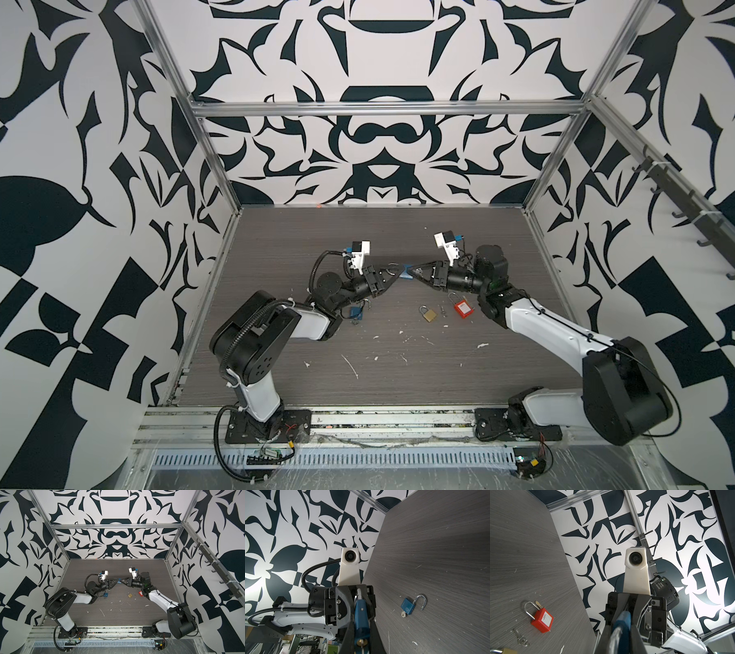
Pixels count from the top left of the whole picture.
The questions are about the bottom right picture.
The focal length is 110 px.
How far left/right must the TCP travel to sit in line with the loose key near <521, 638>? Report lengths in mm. 205 millimeters left
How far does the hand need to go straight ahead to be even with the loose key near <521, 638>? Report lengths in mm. 89 millimeters
